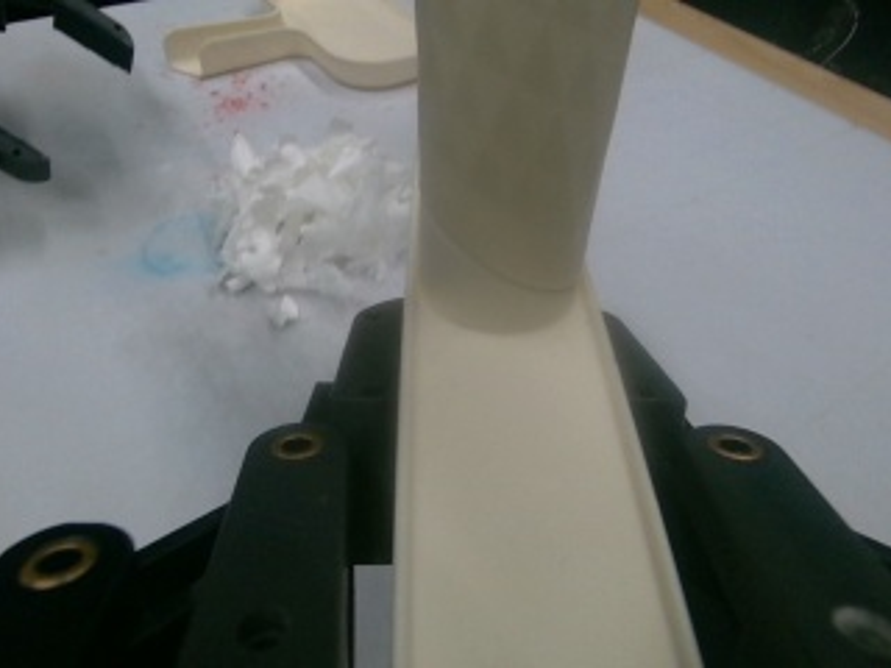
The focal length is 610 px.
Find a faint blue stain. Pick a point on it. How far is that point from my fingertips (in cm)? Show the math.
Where the fingertips would meet: at (481, 368), depth ≈ 11.2 cm
Faint blue stain: at (176, 243), depth ≈ 28.4 cm
Forward = object depth - fingertip depth = 28.4 - 11.2 = 17.2 cm
Right of the fingertips ≈ -12.9 cm
Down from the fingertips ≈ -4.9 cm
Distance = sqrt(forward^2 + right^2 + down^2) = sqrt(17.2^2 + (-12.9)^2 + (-4.9)^2) = 22.1 cm
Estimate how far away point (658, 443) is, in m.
0.079
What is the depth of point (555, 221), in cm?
8.4
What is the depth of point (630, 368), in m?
0.090
